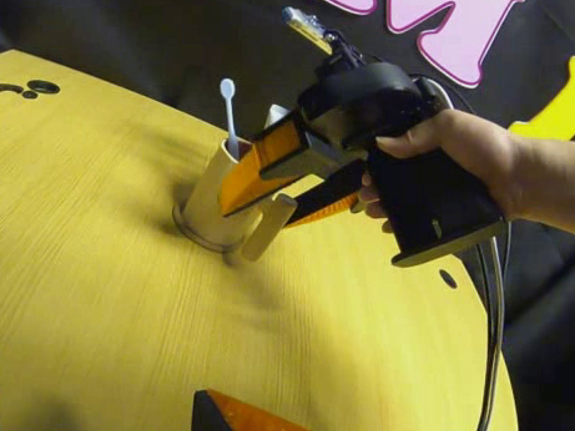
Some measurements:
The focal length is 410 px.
Which object, point (132, 430) or point (64, 259), has more distance to the camera?
point (64, 259)

How far does the camera sit from point (101, 430)? I need it in cm. Round it.
20

From where this photo was taken, how far away is point (162, 259)? I need it in cm. Round it.
37

